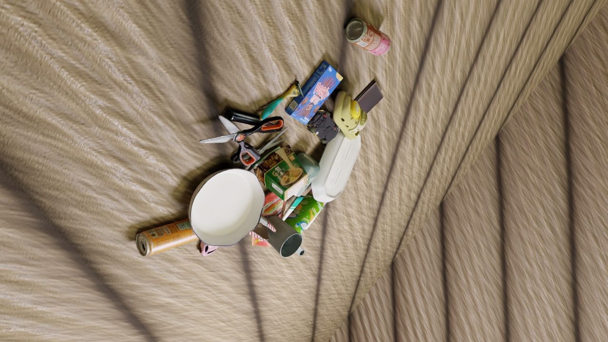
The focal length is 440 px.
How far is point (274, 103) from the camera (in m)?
1.006
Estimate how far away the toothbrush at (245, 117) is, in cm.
101.4
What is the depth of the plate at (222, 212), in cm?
107.6
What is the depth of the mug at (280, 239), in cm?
129.9
